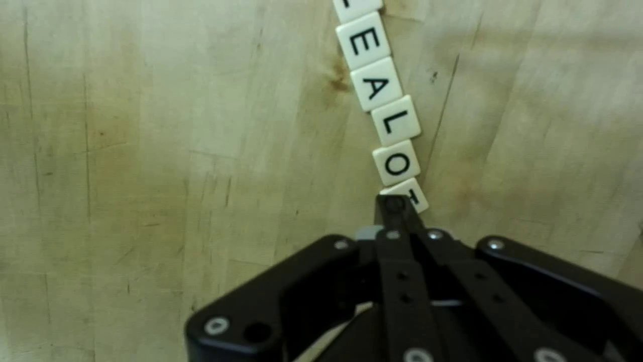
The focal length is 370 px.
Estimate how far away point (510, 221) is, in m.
0.190
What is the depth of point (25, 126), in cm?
16.6
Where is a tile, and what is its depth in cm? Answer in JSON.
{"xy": [376, 82], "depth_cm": 16.1}
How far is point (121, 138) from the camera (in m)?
0.170
